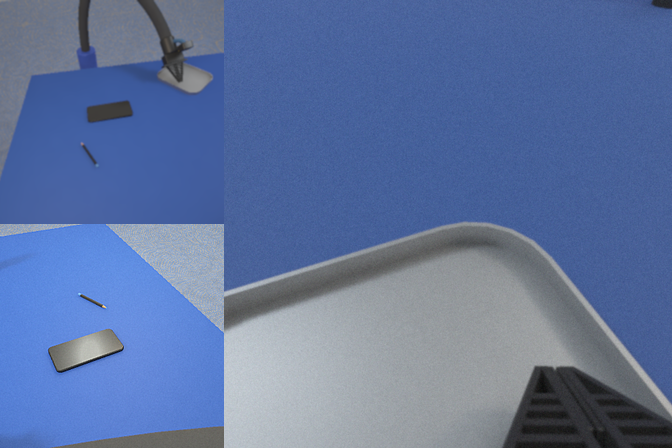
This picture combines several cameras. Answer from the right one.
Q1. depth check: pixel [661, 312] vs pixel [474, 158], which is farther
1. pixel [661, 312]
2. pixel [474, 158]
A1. 2

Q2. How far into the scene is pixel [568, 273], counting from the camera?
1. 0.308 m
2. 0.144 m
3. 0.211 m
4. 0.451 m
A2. 2

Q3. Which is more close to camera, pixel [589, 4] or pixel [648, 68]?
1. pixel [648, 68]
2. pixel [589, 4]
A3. 1

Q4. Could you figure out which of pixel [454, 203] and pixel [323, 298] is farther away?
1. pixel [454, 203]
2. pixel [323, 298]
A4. 1

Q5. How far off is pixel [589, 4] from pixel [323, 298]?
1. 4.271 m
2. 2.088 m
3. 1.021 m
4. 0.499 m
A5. 4

